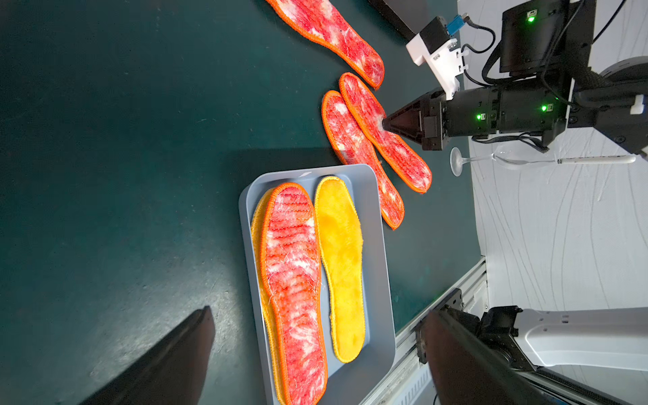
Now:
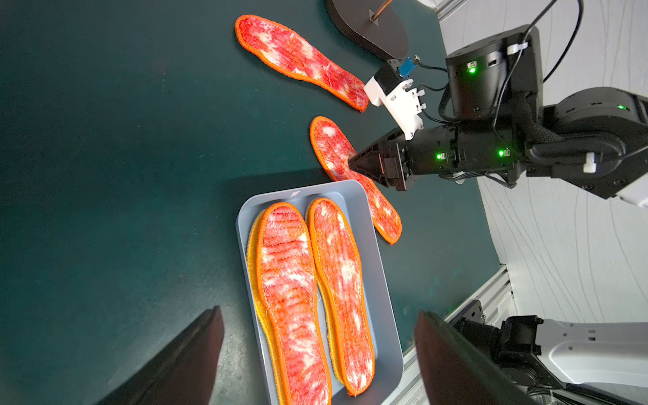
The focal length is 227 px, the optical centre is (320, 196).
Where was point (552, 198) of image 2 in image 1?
[539, 199]
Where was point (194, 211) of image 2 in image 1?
[192, 184]
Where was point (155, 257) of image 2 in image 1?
[146, 235]
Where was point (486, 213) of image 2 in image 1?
[474, 207]
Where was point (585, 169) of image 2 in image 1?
moved
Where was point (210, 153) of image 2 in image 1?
[212, 117]
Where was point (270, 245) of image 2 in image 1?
[276, 229]
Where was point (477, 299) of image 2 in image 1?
[458, 287]
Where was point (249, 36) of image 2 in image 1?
out of view
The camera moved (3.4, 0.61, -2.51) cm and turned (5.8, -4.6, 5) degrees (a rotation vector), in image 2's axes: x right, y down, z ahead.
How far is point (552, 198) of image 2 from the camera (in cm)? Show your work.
In image 1: (539, 199)
Lens distortion: small
Corrected for the turn = (539, 199) rotated by (-5.8, 4.6, -5) degrees = (578, 202)
Disparity in x = 578 - 552 = 26 px
Pixels from centre = 578 - 320 = 258 px
Depth = (focal length * move right - pixels from centre * move ahead) / disparity = (227 * 3.4 - 258 * (-2.51)) / 26 = (771.8 - (-647.58)) / 26 = 1419.38 / 26 = 54.6 cm
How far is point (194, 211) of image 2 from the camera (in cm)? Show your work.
In image 1: (192, 184)
Lens distortion: small
Corrected for the turn = (192, 184) rotated by (-5.8, 4.6, -5) degrees = (215, 217)
Disparity in x = 215 - 194 = 21 px
Pixels from centre = 215 - 320 = -105 px
Depth = (focal length * move right - pixels from centre * move ahead) / disparity = (227 * 3.4 - (-105) * (-2.51)) / 21 = (771.8 - 263.55) / 21 = 508.25 / 21 = 24.2 cm
